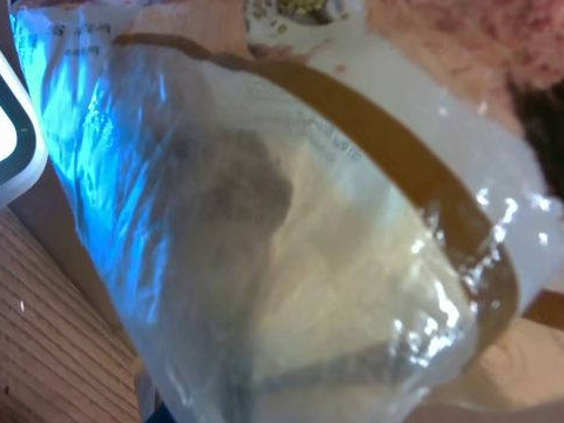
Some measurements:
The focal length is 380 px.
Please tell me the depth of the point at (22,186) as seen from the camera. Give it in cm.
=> 12.8 cm
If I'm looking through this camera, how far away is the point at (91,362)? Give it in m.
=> 0.241 m
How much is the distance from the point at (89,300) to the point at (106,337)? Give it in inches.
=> 1.2 in
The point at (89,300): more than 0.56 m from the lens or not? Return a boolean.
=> false
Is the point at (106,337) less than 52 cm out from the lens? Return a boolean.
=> true
